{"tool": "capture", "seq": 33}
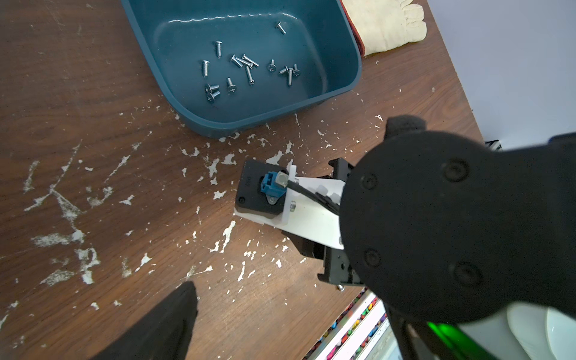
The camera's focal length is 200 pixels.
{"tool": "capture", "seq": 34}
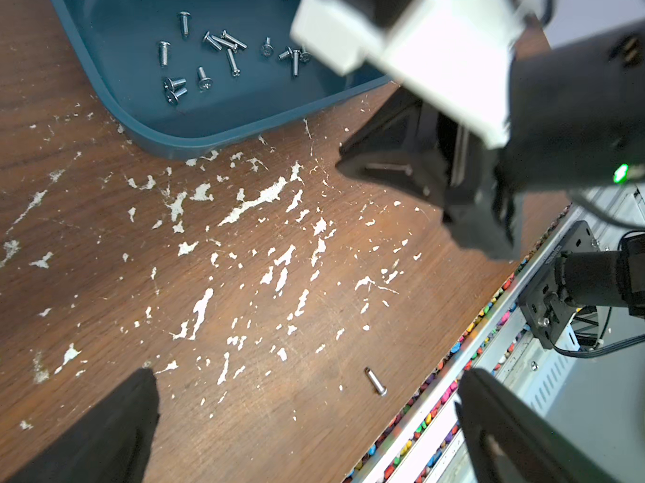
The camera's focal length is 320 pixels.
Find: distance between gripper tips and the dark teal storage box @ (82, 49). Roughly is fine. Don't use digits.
nineteen centimetres
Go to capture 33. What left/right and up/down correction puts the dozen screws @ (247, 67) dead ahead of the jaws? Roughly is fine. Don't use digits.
left six centimetres / up nine centimetres
